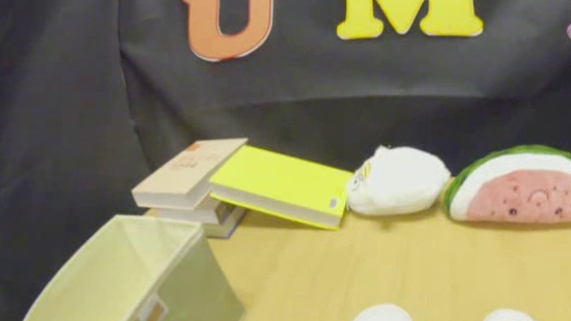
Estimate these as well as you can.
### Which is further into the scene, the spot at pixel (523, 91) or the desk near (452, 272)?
The spot at pixel (523, 91) is the more distant one.

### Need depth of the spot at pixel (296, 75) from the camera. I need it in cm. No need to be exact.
About 86 cm from the camera.

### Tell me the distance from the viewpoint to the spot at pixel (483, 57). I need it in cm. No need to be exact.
Roughly 65 cm from the viewpoint.

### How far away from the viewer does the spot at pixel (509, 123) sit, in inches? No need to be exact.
The depth is 27 in.

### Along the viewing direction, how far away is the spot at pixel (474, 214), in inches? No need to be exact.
About 20 in.

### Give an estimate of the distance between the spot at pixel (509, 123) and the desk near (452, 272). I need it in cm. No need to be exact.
Around 50 cm.

